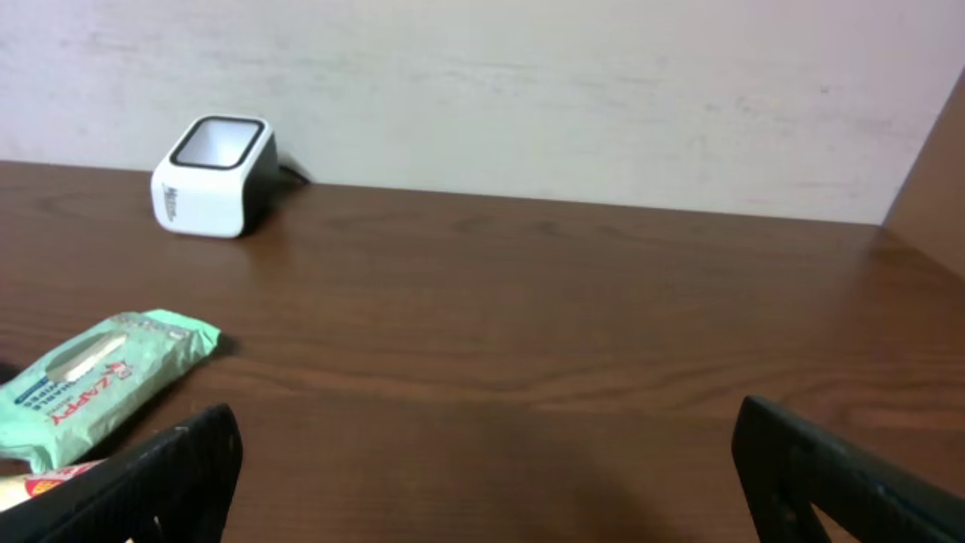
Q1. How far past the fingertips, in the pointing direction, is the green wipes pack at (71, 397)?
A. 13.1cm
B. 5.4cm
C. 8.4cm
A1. A

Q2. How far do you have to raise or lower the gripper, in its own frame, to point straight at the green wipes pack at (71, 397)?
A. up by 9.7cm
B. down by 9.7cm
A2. B

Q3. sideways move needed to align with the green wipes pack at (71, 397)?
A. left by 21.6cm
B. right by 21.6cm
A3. A

